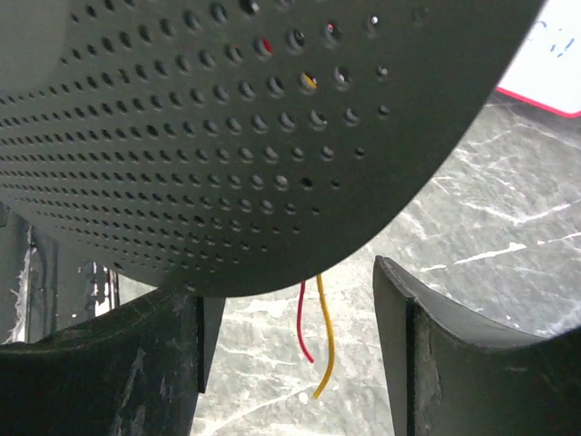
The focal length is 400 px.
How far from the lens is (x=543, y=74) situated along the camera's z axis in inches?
20.64

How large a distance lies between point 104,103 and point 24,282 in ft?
1.09

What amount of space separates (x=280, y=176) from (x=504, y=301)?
0.41 meters

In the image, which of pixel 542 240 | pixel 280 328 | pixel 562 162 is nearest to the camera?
pixel 280 328

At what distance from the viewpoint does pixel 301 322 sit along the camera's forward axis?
359 mm

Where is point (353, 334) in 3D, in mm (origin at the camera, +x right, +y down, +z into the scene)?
(59, 107, 360)

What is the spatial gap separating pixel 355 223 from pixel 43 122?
0.237 ft

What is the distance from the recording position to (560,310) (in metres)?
0.40

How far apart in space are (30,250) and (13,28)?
13.30 inches

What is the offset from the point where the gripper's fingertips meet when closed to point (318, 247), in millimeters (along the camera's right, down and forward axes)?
(2, -12, -76)

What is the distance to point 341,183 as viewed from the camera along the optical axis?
61mm

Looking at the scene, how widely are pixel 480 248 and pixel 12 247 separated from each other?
0.46 m

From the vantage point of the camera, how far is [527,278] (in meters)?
0.42

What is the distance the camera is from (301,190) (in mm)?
65

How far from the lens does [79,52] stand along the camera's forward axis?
2.73 inches

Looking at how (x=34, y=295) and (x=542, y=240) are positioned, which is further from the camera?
(x=542, y=240)

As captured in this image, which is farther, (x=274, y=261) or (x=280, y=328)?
(x=280, y=328)

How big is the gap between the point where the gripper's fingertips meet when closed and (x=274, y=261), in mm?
68

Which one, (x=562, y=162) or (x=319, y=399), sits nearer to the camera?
(x=319, y=399)

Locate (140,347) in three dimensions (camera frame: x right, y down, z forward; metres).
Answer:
(-0.029, 0.025, 0.078)

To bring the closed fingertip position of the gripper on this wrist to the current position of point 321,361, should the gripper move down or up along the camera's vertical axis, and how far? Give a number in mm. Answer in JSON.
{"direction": "down", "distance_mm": 108}

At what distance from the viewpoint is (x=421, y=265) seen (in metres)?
0.41

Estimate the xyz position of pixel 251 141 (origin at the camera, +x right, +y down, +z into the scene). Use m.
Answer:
(-0.006, -0.012, 0.063)

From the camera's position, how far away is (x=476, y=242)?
0.43m

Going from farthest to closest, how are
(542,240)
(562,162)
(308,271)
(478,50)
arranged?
(562,162)
(542,240)
(308,271)
(478,50)

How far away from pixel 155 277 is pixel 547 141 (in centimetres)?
61.4

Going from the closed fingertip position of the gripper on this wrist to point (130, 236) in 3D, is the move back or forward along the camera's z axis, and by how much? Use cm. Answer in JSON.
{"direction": "back", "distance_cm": 4.8}
